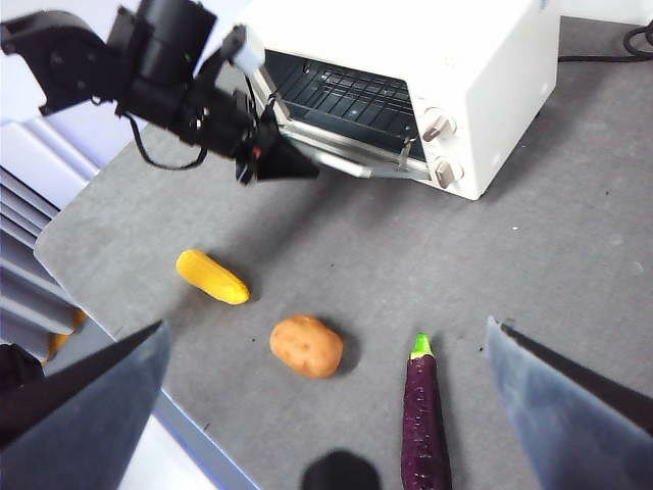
The lateral shift required before the jaws line up with the oven at (429, 83) is 4 inches to the right.
I need to move sideways to line up with the eggplant at (425, 423), and the move is 3 inches to the right.
Along the gripper's pointing direction, the eggplant at (425, 423) lies ahead of the fingertips by 9 inches.
